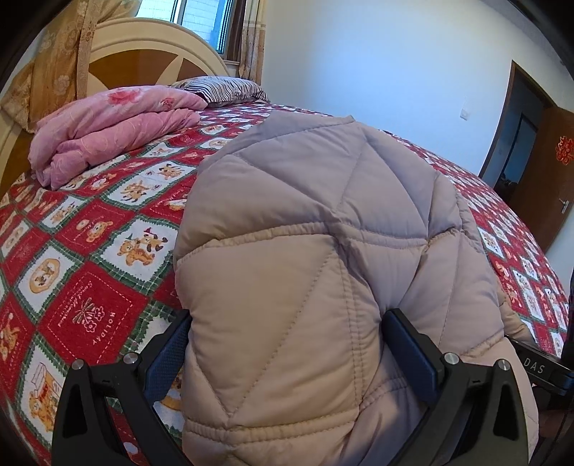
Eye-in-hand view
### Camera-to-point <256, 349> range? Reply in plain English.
The camera is 78 mm from point <256, 349>.

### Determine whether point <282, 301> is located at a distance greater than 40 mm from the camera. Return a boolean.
true

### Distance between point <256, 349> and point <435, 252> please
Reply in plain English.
That's roughly 113 mm.

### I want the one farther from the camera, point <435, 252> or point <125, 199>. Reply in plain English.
Point <125, 199> is the farther one.

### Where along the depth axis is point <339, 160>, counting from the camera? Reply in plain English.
The depth is 121 mm.

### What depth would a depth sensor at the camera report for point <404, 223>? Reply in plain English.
Approximately 114 mm.

